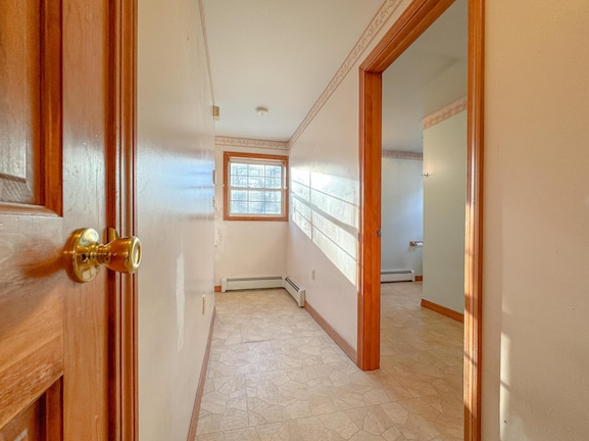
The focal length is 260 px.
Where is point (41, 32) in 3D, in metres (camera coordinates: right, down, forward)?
(-0.30, -0.22, 0.32)

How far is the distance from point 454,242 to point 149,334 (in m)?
3.13

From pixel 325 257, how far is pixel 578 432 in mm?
2001

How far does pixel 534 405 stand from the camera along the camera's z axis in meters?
0.80

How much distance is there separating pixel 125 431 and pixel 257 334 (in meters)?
2.07

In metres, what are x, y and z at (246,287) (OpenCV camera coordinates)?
(-0.72, 1.02, 3.95)

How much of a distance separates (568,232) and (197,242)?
156 cm

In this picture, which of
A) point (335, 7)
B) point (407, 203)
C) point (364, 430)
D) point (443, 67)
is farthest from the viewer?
point (407, 203)

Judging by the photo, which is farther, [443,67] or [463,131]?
[463,131]

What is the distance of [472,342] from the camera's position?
3.28 feet

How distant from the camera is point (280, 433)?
50.4 inches

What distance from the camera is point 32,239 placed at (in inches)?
11.4

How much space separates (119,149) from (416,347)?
2509 millimetres

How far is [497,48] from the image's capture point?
0.95 metres

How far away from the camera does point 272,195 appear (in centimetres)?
425

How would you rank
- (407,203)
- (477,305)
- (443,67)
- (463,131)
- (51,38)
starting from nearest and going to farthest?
(51,38) < (477,305) < (443,67) < (463,131) < (407,203)

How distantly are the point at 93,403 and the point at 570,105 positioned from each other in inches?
51.1

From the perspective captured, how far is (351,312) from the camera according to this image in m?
2.00

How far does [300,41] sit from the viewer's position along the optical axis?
6.50ft

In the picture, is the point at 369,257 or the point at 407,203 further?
the point at 407,203

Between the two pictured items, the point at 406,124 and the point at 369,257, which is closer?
the point at 369,257

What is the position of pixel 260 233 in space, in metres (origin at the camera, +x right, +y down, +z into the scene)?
(-0.52, 0.21, 4.11)

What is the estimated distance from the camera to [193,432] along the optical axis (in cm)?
123
